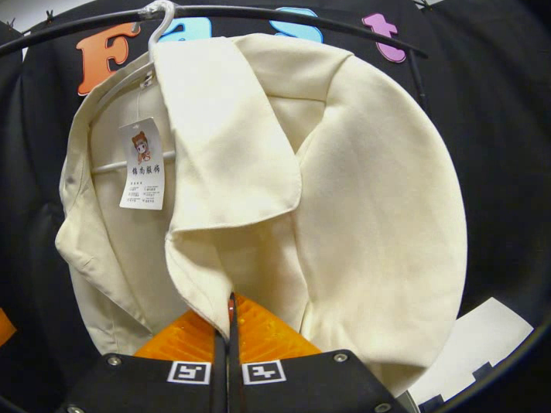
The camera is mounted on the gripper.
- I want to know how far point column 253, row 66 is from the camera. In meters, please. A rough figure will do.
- around 0.15 m
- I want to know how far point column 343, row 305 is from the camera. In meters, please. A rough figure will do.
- around 0.16 m
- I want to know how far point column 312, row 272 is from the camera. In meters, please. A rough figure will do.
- around 0.16 m
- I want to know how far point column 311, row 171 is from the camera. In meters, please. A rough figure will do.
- around 0.15 m
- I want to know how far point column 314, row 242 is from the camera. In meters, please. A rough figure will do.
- around 0.16 m
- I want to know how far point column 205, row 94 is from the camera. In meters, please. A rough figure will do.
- around 0.14 m
